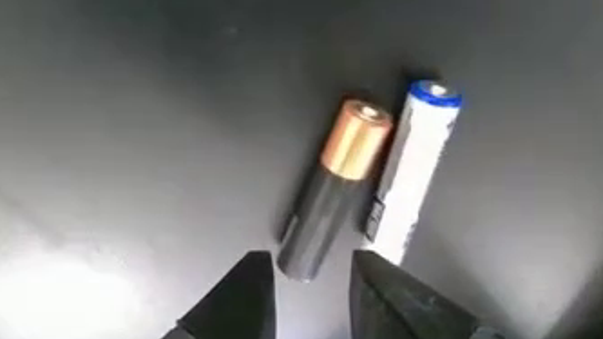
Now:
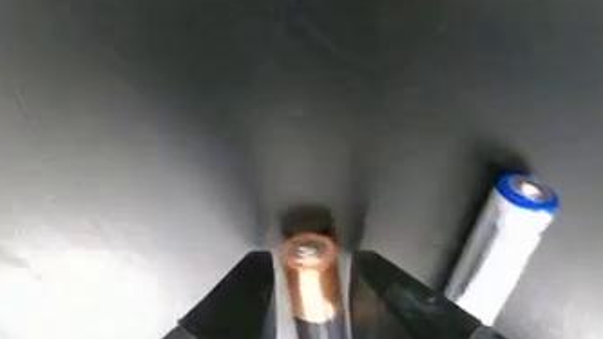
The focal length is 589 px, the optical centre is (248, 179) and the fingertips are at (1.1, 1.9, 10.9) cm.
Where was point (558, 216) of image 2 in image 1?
[463, 110]
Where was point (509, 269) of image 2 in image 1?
[425, 160]
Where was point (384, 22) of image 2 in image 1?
out of view
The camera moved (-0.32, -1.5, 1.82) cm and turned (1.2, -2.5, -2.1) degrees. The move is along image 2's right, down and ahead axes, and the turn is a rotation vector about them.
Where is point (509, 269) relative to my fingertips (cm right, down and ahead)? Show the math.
Same point in image 1: (425, 160)
Lens distortion: small
Corrected for the turn = (425, 160) rotated by (-1.2, 2.5, 2.1) degrees = (454, 179)
Disparity in y = 179 − 269 = -90 px
Pixels from centre = 179 − 179 = 0 px
Depth = (focal length × move down − pixels from centre × move ahead) / disparity = (589 × (-1.5) − 0 × 1.82) / (-90) = (-883.5 − 0) / (-90) = -883.5 / (-90) = 9.8 cm
Right of the camera = (x − centre x) × depth / focal length = (509 − 248) × 9.8 / 589 = 4.3 cm
Down from the camera = (y − centre y) × depth / focal length = (269 − 179) × 9.8 / 589 = 1.5 cm
From the fingertips = (right, down, depth) − fingertips = (4.3, 1.5, 9.8) − (1.1, 1.9, 10.9) = (3.2, -0.4, -1.1) cm
Between the fingers? maybe
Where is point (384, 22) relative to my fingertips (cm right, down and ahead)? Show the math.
Same point in image 1: out of view, so can't triangulate
Depth by eye ≈ 9.1 cm
Right of the camera = (x − centre x) × depth / focal length = (384 − 248) × 9.1 / 589 = 2.1 cm
Down from the camera = (y − centre y) × depth / focal length = (22 − 179) × 9.1 / 589 = -2.4 cm
From the fingertips = (right, down, depth) − fingertips = (2.1, -2.4, 9.1) − (1.1, 1.9, 10.9) = (1.0, -4.3, -1.8) cm
Between the fingers? no
